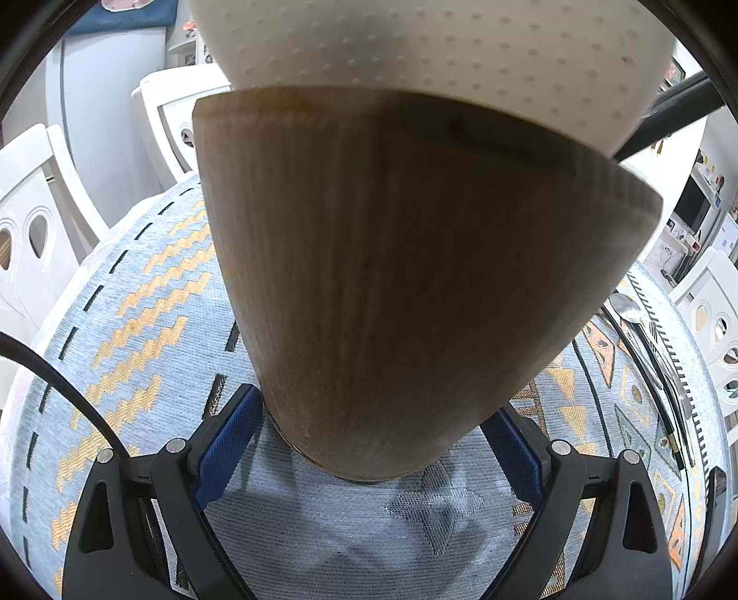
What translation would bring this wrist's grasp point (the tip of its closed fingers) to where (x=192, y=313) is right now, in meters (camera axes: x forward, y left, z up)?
(0.013, 0.101, 0.031)

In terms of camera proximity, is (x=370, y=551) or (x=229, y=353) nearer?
(x=370, y=551)

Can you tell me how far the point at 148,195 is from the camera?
343 millimetres

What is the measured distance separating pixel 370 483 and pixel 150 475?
3.34 inches

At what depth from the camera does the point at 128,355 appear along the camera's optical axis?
116 mm

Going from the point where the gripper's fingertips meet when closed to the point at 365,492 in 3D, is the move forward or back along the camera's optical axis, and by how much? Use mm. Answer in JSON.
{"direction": "back", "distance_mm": 32}

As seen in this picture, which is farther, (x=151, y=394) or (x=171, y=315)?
(x=171, y=315)

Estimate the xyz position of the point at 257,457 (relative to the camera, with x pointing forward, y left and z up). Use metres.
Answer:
(0.101, 0.046, -0.063)

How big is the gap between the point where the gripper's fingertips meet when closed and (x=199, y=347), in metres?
0.09

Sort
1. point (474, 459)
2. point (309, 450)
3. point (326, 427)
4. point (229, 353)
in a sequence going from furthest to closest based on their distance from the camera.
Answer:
1. point (229, 353)
2. point (474, 459)
3. point (309, 450)
4. point (326, 427)

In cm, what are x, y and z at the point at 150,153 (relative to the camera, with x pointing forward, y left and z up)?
(28.0, 31.8, 22.8)

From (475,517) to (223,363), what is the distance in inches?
5.53

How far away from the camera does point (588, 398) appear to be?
5.38 inches

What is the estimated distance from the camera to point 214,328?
14.0cm

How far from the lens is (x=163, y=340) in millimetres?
128

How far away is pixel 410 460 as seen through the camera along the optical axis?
81 millimetres

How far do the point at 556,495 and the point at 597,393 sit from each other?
15.0cm

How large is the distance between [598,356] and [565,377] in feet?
0.18

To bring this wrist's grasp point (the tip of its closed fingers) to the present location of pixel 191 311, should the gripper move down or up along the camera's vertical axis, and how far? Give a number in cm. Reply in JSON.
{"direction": "up", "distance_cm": 3.3}

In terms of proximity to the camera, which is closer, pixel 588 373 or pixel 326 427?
pixel 326 427

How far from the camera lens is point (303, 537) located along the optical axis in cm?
8.1

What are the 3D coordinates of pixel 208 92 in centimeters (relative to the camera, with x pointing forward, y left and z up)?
(37.3, 31.2, 42.9)

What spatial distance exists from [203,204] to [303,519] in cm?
25.5

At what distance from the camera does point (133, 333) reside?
0.412 ft

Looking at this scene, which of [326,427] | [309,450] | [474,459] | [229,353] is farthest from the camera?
[229,353]

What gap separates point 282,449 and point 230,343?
63mm

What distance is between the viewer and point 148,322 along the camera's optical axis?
0.13m
